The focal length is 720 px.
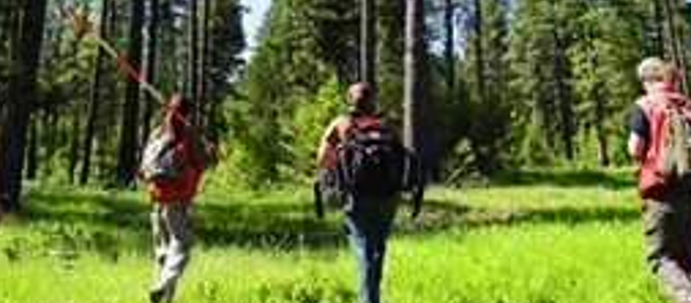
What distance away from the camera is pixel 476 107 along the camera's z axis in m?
21.5

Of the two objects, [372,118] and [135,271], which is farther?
[135,271]

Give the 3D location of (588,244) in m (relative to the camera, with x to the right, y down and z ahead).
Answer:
(2.58, 0.95, 7.90)

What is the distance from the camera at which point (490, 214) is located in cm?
1230

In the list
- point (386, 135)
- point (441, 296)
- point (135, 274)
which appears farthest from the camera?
point (135, 274)

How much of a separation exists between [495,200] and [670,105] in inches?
367

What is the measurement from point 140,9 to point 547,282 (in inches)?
640

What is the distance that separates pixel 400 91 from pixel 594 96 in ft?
54.6

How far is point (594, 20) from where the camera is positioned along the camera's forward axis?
111 ft

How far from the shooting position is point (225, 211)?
43.7ft

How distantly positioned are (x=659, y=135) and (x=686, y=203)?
0.49 m

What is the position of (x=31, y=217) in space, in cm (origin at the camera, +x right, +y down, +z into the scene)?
(-472, 95, 1079)

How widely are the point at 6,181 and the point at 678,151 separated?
9536 millimetres

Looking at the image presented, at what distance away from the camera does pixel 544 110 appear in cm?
4636

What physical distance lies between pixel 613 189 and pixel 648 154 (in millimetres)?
12770

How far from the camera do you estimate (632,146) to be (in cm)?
531

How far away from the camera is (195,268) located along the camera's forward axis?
7.58m

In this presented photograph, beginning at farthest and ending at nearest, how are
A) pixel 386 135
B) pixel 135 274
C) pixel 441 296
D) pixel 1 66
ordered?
pixel 1 66 > pixel 135 274 > pixel 441 296 > pixel 386 135

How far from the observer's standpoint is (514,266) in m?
7.10

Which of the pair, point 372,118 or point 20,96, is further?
point 20,96

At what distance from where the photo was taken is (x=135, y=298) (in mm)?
6427

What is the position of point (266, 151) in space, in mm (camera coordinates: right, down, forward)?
(-2220, -58, 19987)

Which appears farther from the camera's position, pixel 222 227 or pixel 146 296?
pixel 222 227
